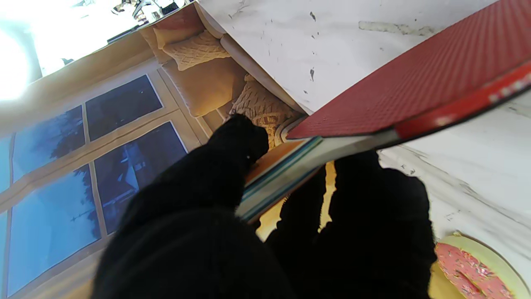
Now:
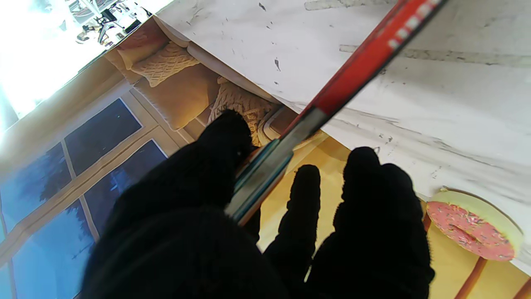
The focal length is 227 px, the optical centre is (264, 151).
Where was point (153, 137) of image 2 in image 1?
[172, 119]
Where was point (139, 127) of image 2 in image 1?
[160, 106]
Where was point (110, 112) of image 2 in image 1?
[134, 86]
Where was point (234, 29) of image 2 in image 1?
[276, 31]
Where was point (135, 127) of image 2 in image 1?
[156, 106]
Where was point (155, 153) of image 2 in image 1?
[170, 135]
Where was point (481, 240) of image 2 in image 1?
[487, 294]
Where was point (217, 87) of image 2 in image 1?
[243, 83]
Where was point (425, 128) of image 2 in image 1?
[454, 170]
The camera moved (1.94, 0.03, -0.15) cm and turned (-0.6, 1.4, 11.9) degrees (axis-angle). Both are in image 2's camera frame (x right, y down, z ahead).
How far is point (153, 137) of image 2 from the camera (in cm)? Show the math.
Same point in image 1: (172, 119)
Lens distortion: small
Without the rotation = (172, 119) rotated by (0.6, -1.4, -11.9) degrees = (160, 137)
Disparity in x = 160 - 153 = 7 px, too small to triangulate
Estimated depth ≈ 60.8 cm
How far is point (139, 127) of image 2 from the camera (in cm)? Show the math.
Same point in image 1: (160, 106)
Lens distortion: small
Without the rotation = (160, 106) rotated by (0.6, -1.4, -11.9) degrees = (146, 126)
Disparity in x = 146 - 139 = 7 px, too small to triangulate
Estimated depth ≈ 64.7 cm
